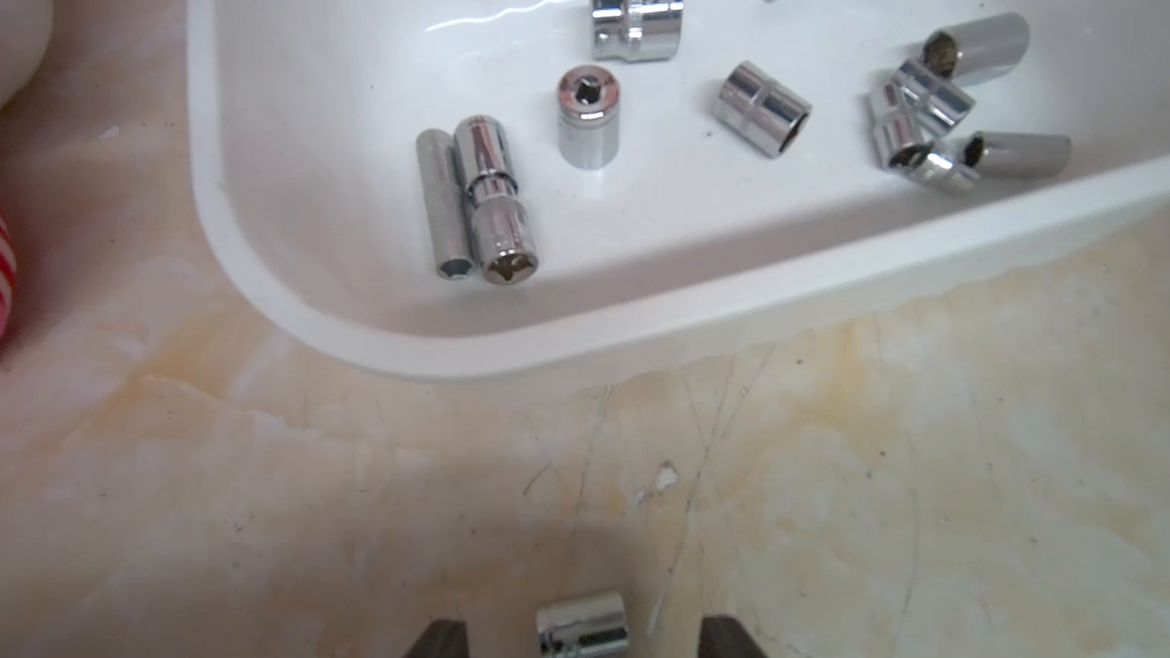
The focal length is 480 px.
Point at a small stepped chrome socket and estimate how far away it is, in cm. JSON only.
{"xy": [636, 3], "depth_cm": 15.5}
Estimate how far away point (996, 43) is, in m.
0.156
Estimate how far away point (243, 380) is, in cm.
14.2
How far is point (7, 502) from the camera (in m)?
0.132
